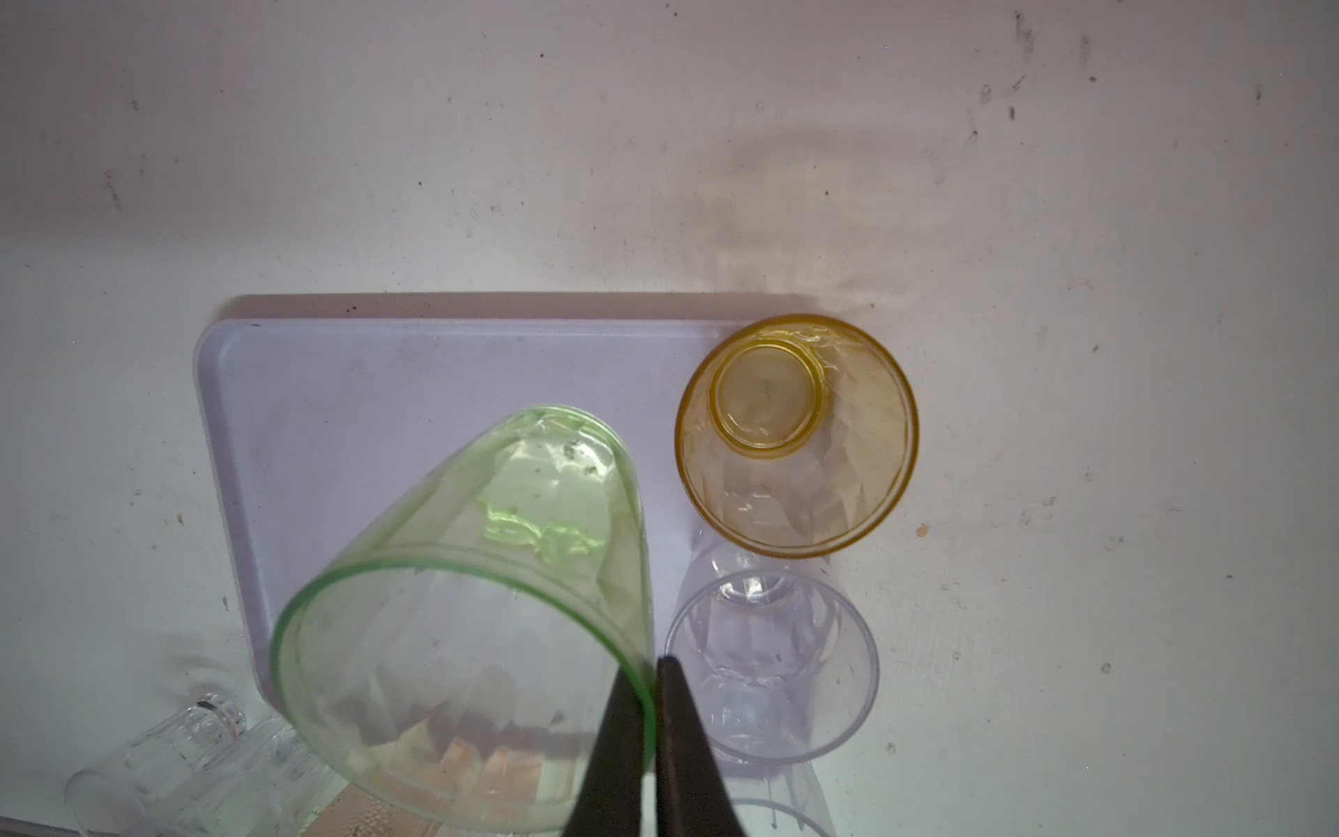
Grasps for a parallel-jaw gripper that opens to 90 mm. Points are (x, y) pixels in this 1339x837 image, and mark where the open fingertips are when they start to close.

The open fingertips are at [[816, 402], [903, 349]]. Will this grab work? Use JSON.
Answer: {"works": true}

